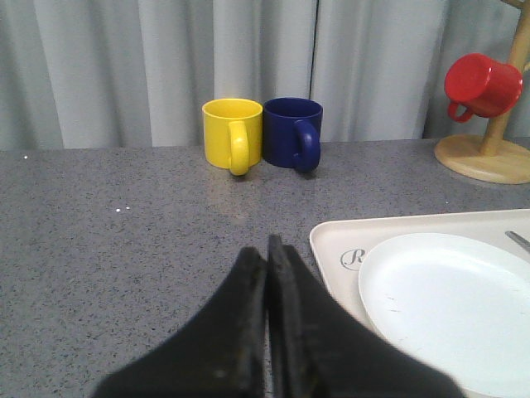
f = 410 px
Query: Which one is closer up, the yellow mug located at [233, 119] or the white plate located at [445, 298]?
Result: the white plate
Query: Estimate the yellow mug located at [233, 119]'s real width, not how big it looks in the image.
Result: 8.4cm
